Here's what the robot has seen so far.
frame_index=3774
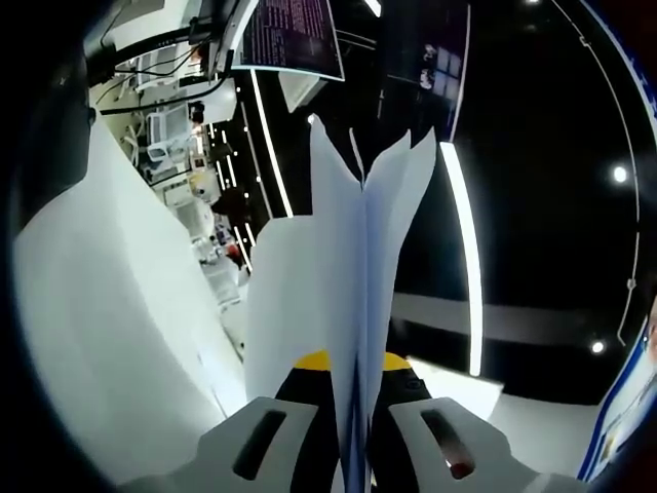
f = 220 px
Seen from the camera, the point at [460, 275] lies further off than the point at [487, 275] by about 0.29 meters.
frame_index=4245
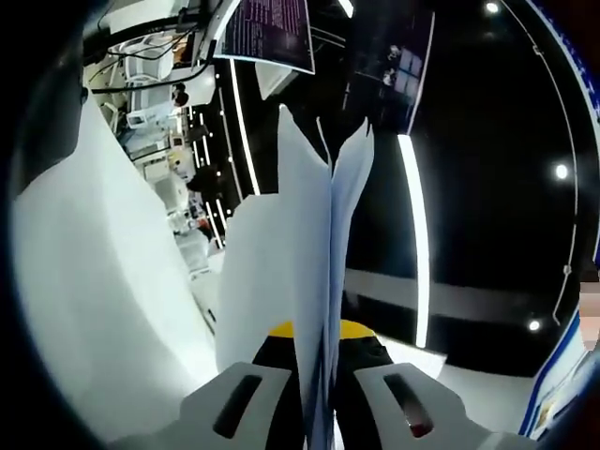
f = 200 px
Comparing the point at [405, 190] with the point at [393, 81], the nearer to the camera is the point at [393, 81].
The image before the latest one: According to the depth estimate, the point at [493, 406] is 1.66 meters from the camera.
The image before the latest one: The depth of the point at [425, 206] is 2.28 meters.
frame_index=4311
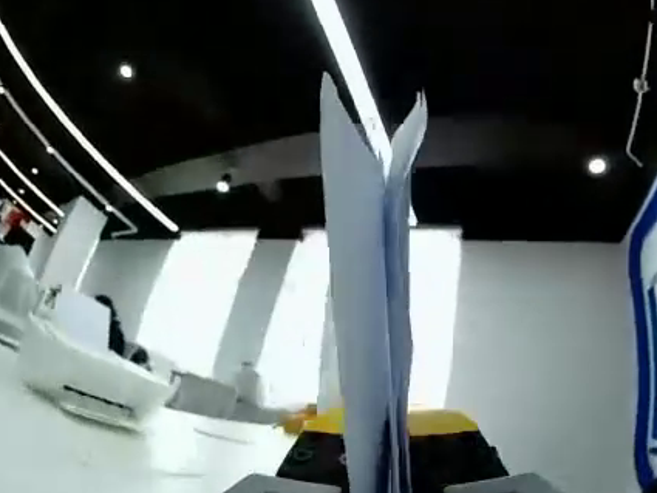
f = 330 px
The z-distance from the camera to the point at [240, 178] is 3.26 meters.
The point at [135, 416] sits 0.68 meters from the camera.
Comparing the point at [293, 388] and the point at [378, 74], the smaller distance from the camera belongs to the point at [378, 74].
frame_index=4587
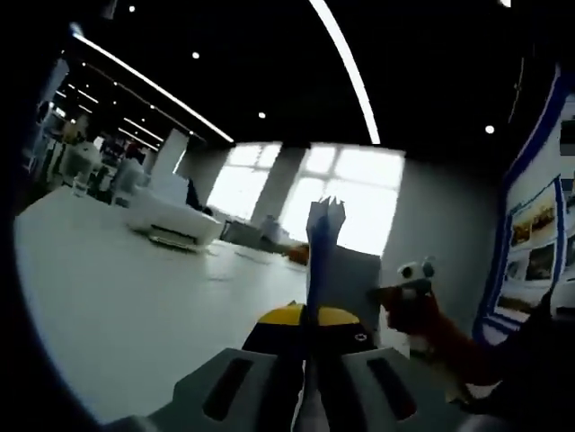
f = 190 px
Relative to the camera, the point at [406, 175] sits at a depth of 2.43 meters.
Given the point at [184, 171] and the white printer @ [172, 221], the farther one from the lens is the point at [184, 171].
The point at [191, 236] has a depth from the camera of 0.72 meters.
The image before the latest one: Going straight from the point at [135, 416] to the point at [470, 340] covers 2.36 meters.
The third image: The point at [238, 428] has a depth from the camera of 1.25 meters.
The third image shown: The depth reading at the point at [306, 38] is 1.86 meters.
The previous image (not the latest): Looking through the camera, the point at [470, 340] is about 2.34 meters away.
